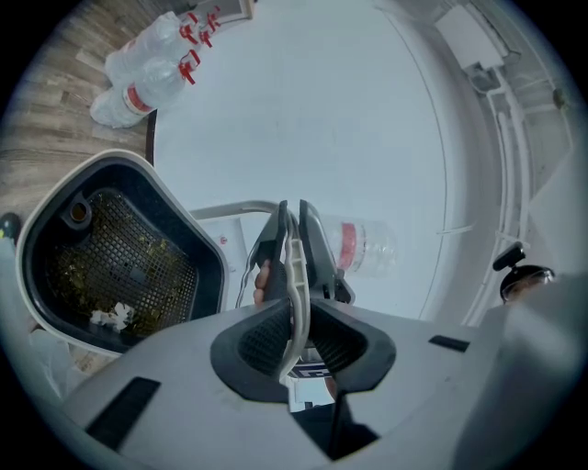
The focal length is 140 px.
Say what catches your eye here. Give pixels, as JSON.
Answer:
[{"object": "thin white bail handle", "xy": [234, 210]}, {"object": "mesh", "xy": [110, 275]}]

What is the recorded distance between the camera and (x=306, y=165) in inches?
24.22

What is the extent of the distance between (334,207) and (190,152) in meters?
0.791

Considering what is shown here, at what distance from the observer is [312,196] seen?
25.16 inches

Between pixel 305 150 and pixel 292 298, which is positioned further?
pixel 305 150

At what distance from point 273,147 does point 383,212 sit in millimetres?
663

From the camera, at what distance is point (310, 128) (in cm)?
58.6

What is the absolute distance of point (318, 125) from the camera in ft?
1.920

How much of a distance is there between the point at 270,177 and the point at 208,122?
47.0cm

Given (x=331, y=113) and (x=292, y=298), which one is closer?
(x=292, y=298)

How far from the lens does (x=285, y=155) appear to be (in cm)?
60.0

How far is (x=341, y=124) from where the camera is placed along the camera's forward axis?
59.1 centimetres

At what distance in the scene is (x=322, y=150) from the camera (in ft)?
1.998

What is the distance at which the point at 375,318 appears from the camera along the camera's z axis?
70 mm

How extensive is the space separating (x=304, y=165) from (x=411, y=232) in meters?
0.725

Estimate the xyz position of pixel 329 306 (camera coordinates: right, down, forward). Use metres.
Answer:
(0.025, 0.053, 0.094)

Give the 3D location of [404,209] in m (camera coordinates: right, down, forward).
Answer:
(0.646, -0.145, 0.685)
